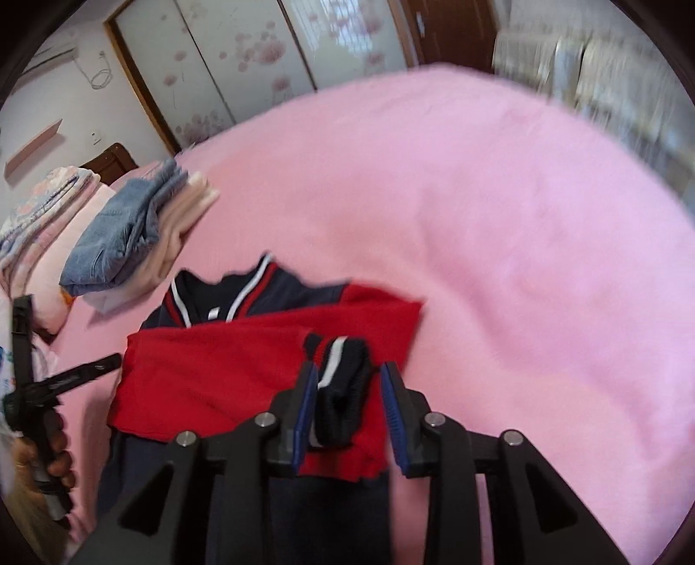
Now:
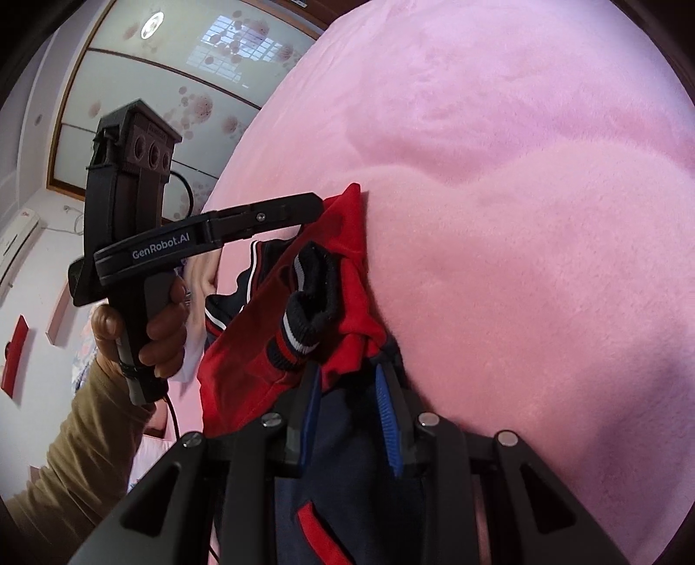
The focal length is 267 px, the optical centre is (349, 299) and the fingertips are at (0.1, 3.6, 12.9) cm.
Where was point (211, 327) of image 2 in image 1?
[170, 304]
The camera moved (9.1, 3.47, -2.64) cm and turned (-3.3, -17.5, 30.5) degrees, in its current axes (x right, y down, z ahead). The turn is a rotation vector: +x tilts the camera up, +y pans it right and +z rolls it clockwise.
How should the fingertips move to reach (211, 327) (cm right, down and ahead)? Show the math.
In image 1: (170, 304)
Lens distortion: significant, but it mostly cancels in the depth
Corrected for the turn = (170, 304) rotated by (3.3, 17.5, -30.5) degrees = (287, 348)
Disparity in x = 287 − 211 = 76 px
Pixels from centre = 287 − 349 = -62 px
Depth = (focal length × move right − pixels from centre × move ahead) / disparity = (267 × 9.1 − (-62) × (-2.64)) / 76 = (2429.7 − 163.68) / 76 = 2266.02 / 76 = 29.8 cm
Right of the camera ≈ -17.0 cm
Down from the camera ≈ 3.5 cm
Offset = (right, down, depth) − fingertips = (-17.0, 3.5, 29.8) − (0.1, 3.6, 12.9) = (-17.1, -0.1, 16.9) cm
Is that point where the fingertips would close? no
